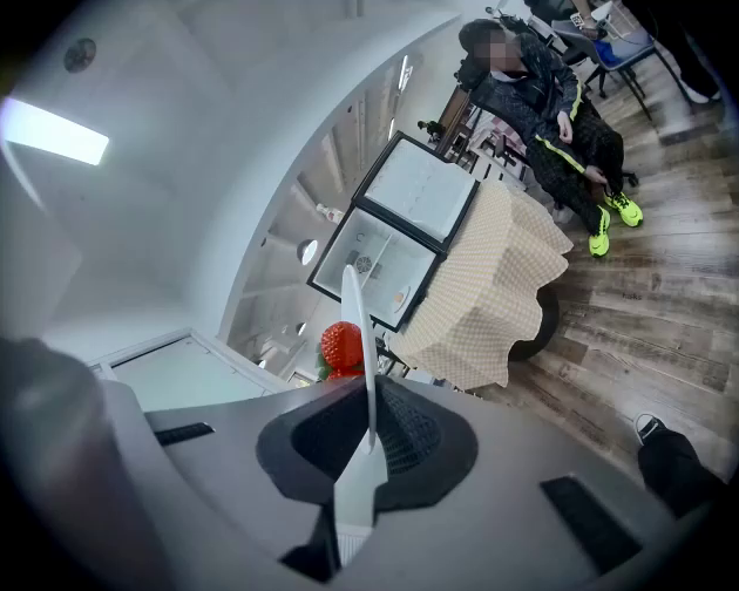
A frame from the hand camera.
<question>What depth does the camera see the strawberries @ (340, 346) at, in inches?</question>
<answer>Around 4.9 inches.</answer>
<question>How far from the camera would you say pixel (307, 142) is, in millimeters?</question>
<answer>Close to 1390 millimeters.</answer>
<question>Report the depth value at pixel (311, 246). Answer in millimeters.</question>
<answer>It's about 3209 millimeters away.</answer>
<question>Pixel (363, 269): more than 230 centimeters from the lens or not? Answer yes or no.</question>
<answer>no</answer>
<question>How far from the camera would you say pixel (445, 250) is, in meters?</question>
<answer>0.720 meters, roughly.</answer>
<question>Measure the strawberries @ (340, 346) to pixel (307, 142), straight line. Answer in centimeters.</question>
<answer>approx 210.8 centimeters</answer>
